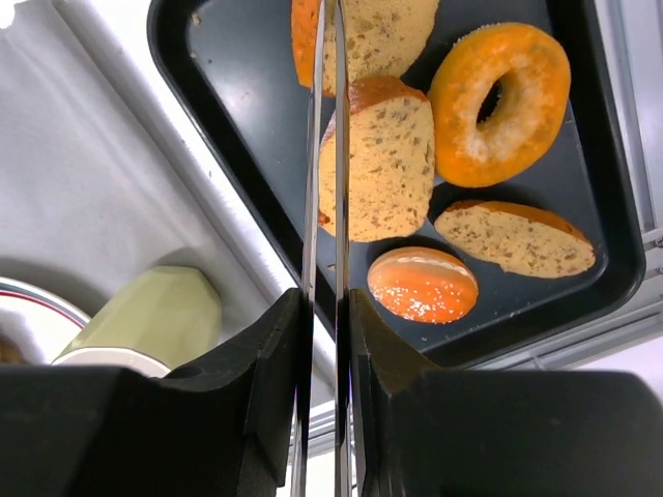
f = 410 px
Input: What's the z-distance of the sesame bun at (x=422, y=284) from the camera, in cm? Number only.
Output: 28.4
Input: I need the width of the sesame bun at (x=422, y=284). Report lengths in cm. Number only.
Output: 5.3
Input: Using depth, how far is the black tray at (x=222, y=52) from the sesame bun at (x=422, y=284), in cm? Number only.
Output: 20.1
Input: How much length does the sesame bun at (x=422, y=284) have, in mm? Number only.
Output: 80
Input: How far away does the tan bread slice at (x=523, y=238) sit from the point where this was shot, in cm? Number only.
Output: 27.9
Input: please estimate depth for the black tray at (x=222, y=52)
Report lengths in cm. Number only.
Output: 25.5
